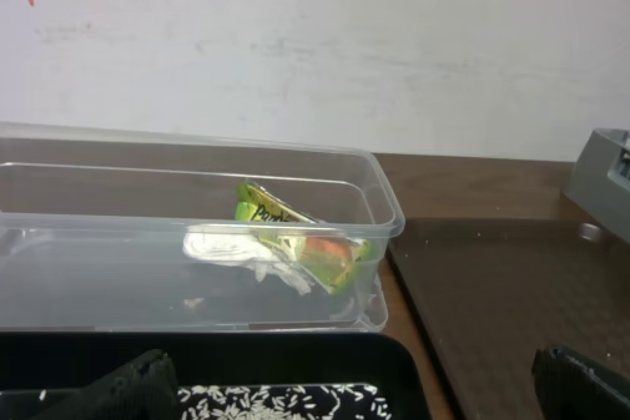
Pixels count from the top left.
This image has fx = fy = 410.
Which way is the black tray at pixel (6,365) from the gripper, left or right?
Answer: Easy: left.
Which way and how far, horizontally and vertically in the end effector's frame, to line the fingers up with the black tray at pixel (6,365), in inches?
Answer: It's 7.9 inches to the left and 4.1 inches down in the gripper's frame.
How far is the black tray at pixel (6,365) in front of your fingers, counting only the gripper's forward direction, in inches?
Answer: 4.0 inches from the fingertips.
